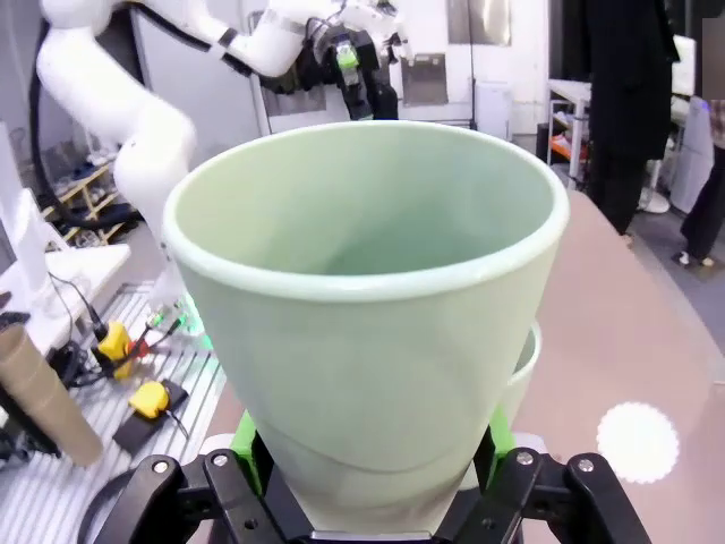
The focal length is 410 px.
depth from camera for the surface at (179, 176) Somewhere near 22.7 inches.
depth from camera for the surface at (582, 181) Somewhere near 100.9 inches.
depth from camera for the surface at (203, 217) Somewhere near 3.4 inches.
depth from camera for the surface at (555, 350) Somewhere near 17.4 inches.
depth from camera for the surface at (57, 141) Somewhere near 97.9 inches.
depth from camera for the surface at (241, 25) Somewhere near 128.2 inches.
